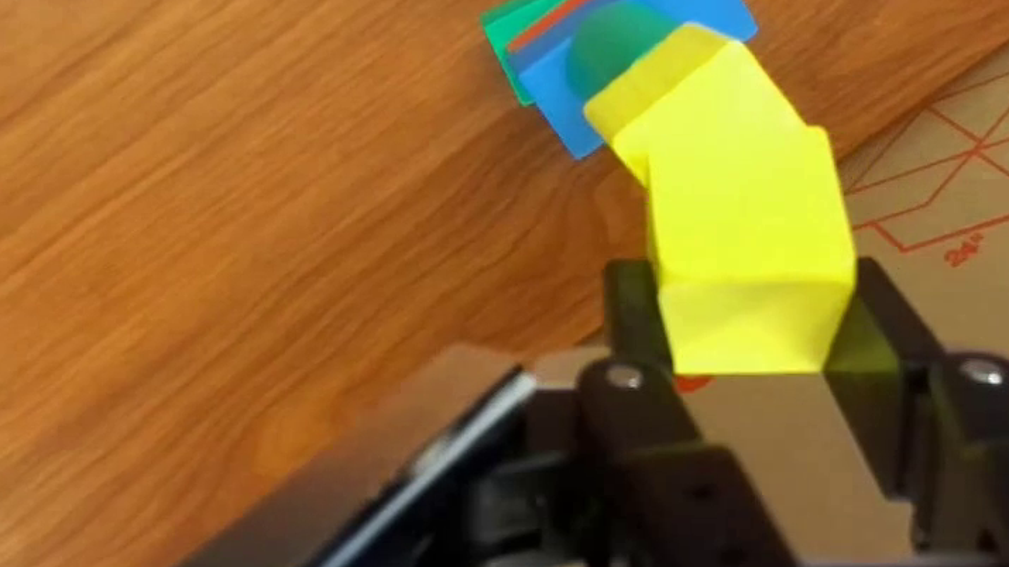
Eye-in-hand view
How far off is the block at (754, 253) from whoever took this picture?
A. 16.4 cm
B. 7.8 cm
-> A. 16.4 cm
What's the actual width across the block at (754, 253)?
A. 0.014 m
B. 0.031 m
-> B. 0.031 m
